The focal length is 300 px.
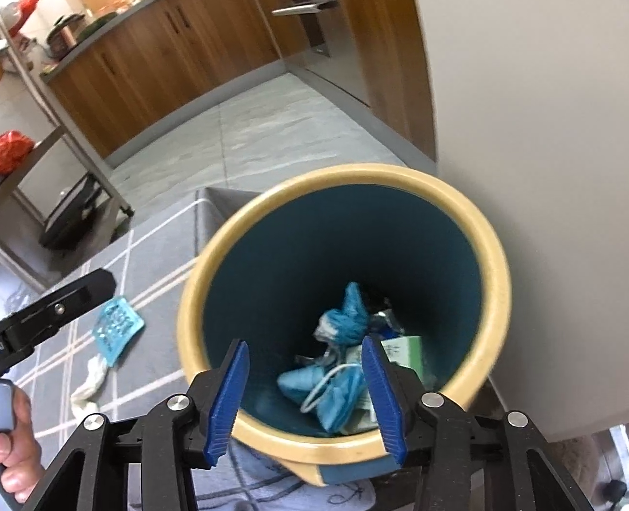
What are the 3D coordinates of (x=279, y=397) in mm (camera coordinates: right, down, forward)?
(-36, 149, 287)

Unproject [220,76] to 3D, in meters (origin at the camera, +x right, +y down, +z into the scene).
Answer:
(-0.498, -0.977, 1.347)

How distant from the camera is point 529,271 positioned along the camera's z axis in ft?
0.64

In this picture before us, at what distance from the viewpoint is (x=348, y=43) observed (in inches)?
21.76

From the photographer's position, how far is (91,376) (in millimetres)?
251

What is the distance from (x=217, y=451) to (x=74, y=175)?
5.144ft

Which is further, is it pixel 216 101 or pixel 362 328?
pixel 216 101

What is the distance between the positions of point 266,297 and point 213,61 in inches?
59.81

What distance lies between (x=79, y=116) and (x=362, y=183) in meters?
1.79

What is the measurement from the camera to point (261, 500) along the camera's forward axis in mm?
162

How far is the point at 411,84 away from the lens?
1.389 feet

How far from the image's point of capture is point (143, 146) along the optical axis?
57.33 inches

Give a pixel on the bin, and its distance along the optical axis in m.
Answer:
(495, 261), 0.175 m

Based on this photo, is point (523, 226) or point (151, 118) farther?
point (151, 118)

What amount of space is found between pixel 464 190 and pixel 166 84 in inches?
63.87

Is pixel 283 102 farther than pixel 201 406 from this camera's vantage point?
Yes

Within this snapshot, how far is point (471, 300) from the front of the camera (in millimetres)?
209

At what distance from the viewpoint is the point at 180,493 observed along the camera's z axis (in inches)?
1.57
